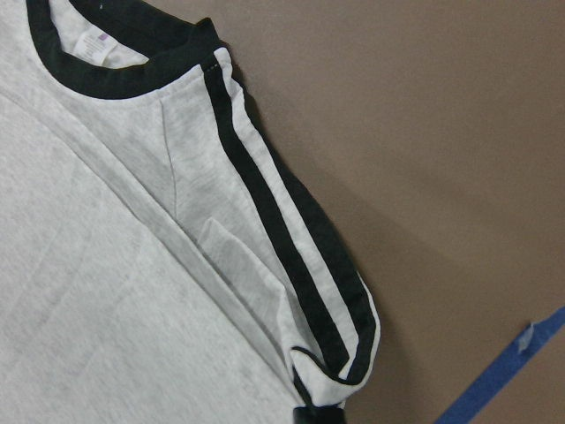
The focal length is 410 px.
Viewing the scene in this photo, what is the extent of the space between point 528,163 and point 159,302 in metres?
0.201

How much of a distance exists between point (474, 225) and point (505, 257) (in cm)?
1.9

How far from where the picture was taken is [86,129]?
25.9 centimetres

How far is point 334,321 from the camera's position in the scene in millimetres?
199

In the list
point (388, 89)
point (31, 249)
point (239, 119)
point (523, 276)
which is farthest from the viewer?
point (31, 249)

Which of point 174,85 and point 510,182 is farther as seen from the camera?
point 174,85

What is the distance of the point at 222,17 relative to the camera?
236 millimetres

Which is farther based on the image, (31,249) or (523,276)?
(31,249)

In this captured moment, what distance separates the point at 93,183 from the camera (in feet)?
0.831

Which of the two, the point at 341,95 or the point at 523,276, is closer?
the point at 523,276

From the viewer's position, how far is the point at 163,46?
0.246m

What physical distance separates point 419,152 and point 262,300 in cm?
10.9

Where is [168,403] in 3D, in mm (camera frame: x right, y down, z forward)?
(-63, 106, 224)

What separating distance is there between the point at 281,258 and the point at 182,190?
0.071 meters

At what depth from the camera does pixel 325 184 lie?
20.9cm

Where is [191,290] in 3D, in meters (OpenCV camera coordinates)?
(-0.051, 0.044, 0.227)

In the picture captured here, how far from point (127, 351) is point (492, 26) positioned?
25.7cm

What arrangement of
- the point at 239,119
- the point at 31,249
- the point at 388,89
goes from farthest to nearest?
the point at 31,249 → the point at 239,119 → the point at 388,89

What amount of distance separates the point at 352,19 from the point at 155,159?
0.441 feet

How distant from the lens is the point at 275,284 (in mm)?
211

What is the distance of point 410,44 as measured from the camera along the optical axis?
0.204m

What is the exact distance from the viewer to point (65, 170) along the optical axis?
0.856ft

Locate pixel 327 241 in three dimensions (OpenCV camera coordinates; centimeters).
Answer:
(2.2, 1.6, 20.6)
